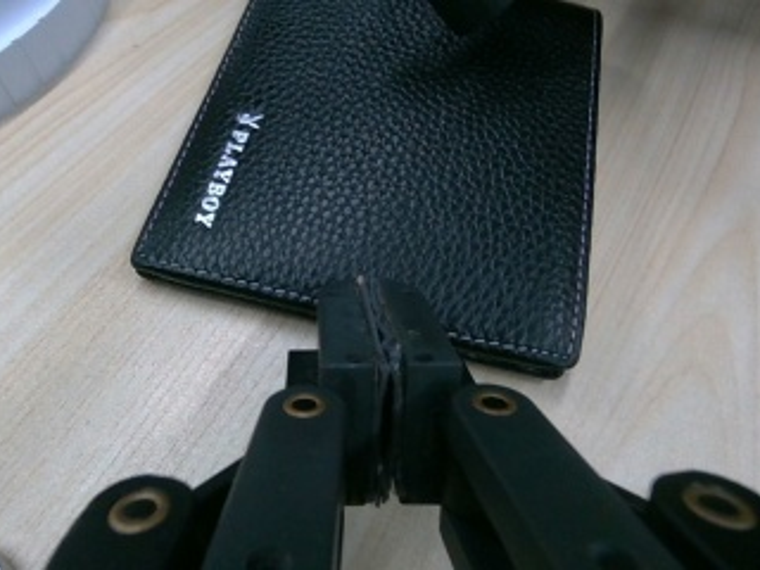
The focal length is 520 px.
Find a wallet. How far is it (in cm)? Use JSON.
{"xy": [385, 160], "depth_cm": 12.4}
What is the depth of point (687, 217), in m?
0.136
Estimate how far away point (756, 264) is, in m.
0.129
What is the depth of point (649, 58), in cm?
16.5
